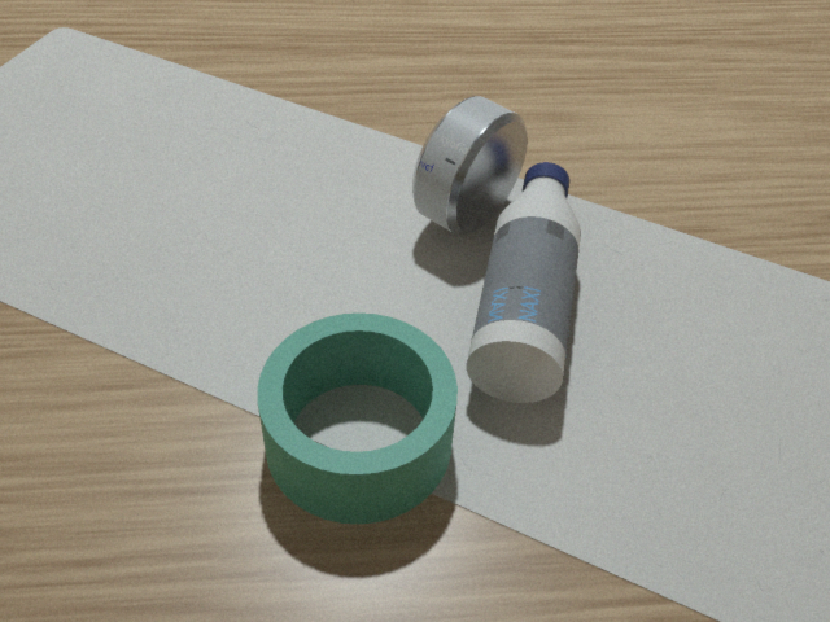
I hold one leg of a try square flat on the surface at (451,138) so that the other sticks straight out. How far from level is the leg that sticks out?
approximately 58 deg
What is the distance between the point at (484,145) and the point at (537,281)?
approximately 9.6 cm
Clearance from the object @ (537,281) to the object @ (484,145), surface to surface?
approximately 0.5 cm
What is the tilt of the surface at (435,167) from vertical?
approximately 29 deg
